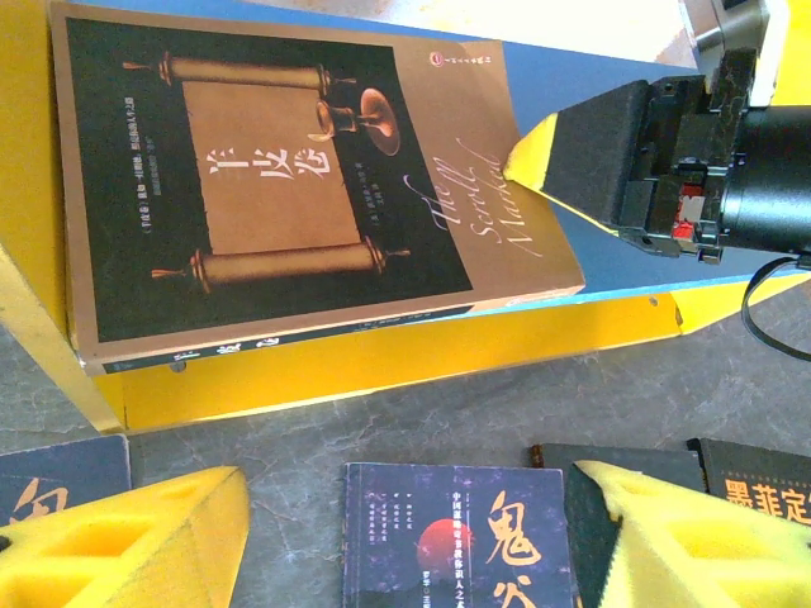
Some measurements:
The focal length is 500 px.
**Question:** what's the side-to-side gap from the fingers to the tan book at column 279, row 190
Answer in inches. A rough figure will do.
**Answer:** left: 2

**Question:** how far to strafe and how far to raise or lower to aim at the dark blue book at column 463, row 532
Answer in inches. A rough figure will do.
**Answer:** right: 1; down: 8

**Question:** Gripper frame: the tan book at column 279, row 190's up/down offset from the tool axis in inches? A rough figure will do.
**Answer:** up: 1

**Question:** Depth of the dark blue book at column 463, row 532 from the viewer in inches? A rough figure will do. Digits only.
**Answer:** 12

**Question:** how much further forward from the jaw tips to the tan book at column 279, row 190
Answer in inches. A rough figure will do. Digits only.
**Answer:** 5

